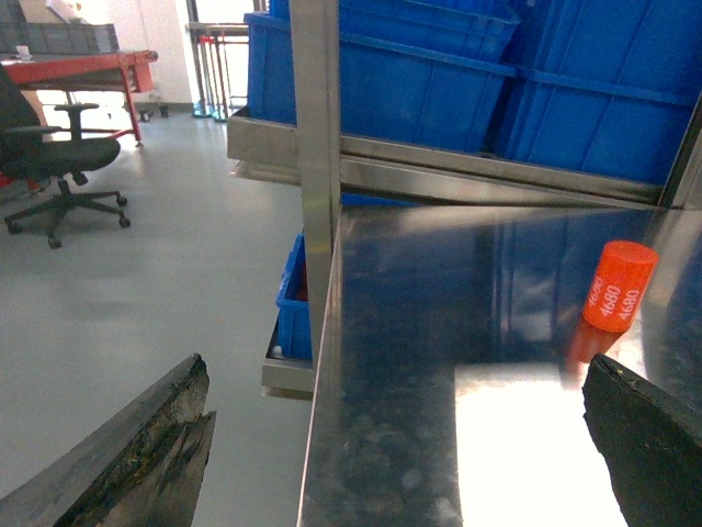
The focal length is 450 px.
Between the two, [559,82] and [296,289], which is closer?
[559,82]

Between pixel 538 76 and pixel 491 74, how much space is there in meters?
0.087

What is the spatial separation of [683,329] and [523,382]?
0.212m

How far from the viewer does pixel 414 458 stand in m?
0.315

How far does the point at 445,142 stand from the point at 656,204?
0.390 metres

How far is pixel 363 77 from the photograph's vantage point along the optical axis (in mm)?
778

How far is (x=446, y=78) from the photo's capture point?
778 millimetres

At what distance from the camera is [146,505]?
7.4 cm

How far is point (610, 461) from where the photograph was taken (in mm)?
95

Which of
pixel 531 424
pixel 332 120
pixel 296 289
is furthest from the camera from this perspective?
pixel 296 289

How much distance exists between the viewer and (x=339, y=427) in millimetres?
339

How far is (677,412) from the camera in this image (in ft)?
0.257

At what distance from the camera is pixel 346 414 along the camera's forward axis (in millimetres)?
351

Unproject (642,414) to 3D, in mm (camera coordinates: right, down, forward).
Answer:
(54, 27, 83)

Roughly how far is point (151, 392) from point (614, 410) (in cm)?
9.4

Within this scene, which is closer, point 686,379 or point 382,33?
point 686,379

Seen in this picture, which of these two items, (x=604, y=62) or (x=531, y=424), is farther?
(x=604, y=62)

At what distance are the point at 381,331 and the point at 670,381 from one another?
264 millimetres

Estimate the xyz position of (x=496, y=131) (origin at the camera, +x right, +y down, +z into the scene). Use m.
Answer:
(0.276, -0.287, 0.882)

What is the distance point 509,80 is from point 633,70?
0.199m

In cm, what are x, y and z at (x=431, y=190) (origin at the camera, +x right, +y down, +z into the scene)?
(12.4, -14.2, 75.1)

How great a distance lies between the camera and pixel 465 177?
753 millimetres

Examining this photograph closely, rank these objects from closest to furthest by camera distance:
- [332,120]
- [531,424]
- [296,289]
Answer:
[531,424]
[332,120]
[296,289]
